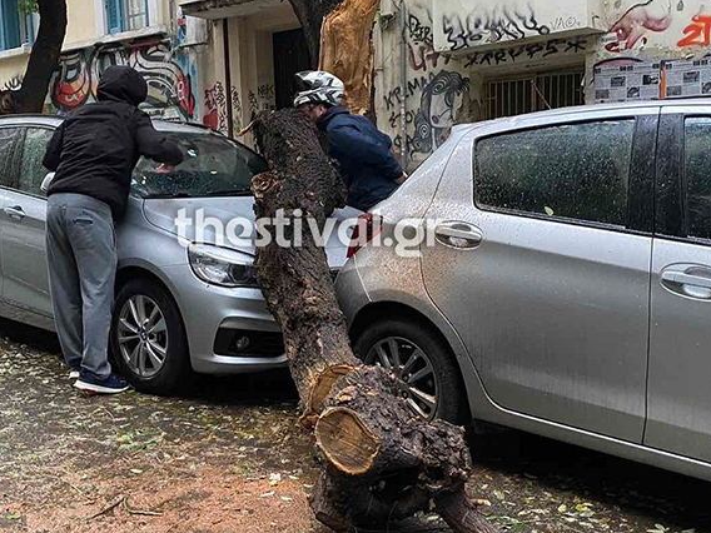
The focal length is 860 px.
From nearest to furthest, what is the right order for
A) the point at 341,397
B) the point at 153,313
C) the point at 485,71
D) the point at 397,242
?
the point at 341,397 → the point at 397,242 → the point at 153,313 → the point at 485,71

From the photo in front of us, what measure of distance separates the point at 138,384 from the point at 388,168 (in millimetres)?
2060

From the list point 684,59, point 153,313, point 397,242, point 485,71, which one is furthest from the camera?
point 485,71

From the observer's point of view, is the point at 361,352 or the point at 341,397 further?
the point at 361,352

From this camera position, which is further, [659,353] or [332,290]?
[332,290]

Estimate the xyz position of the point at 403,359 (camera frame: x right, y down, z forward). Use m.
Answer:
(0.24, 0.46, 4.28)

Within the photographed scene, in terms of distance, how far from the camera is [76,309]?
213 inches

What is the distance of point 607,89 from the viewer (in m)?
8.94

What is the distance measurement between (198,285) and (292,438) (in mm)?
1041

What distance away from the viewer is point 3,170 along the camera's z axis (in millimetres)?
6334

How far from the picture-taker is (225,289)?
4.89 meters

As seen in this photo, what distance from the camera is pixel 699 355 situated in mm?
3260

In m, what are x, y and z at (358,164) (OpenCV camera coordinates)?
(0.02, -0.65, 5.45)

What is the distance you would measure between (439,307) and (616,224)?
882 mm

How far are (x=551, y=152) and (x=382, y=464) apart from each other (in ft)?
5.45

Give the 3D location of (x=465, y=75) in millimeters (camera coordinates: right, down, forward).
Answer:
(1278, -2230, 10033)

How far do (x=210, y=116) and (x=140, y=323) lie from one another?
851 cm

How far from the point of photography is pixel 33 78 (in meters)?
10.8

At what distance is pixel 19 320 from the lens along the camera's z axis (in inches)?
241

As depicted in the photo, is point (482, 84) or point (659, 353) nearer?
point (659, 353)

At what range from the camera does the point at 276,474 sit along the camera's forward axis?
402 centimetres

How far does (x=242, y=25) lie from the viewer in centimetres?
1293

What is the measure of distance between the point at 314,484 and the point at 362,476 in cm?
90
